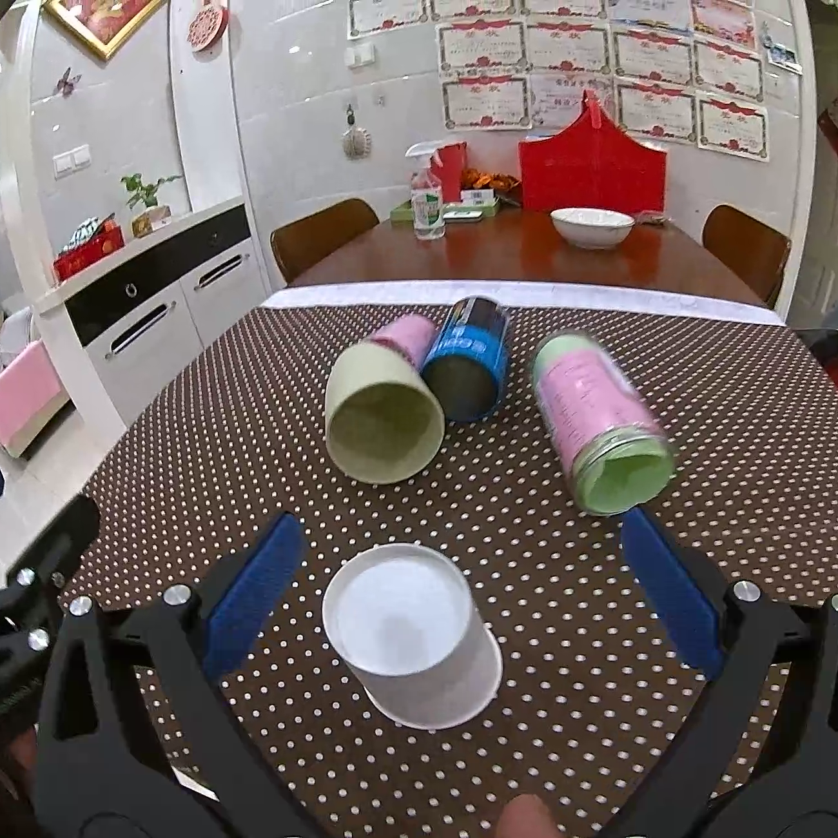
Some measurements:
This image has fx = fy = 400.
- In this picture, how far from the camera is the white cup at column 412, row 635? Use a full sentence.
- The white cup at column 412, row 635 sits 11.2 cm from the camera.
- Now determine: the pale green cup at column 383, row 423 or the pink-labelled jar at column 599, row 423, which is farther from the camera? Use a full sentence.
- Of the two, the pale green cup at column 383, row 423 and the pink-labelled jar at column 599, row 423, the farther is the pale green cup.
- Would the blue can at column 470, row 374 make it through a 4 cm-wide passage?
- No
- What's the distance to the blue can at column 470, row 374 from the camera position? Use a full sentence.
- The blue can at column 470, row 374 appears at a camera distance of 30.1 cm.
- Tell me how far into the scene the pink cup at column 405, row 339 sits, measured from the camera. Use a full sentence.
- In this image, the depth of the pink cup at column 405, row 339 is roughly 32.9 cm.
